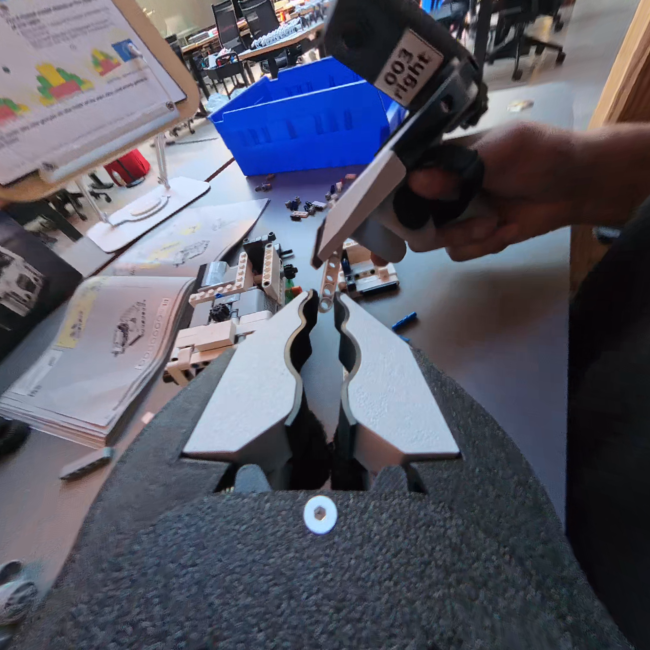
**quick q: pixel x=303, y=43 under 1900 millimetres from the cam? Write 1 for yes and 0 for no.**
0

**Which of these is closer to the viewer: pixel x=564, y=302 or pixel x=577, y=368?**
Pixel x=577, y=368.

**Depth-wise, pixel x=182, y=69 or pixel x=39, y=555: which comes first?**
Pixel x=39, y=555.

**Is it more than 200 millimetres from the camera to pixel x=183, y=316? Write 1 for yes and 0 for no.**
1

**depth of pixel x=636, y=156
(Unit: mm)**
170 millimetres.

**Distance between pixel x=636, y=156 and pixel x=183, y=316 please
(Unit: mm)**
378 millimetres.

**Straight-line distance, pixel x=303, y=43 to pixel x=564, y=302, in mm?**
3779 millimetres.

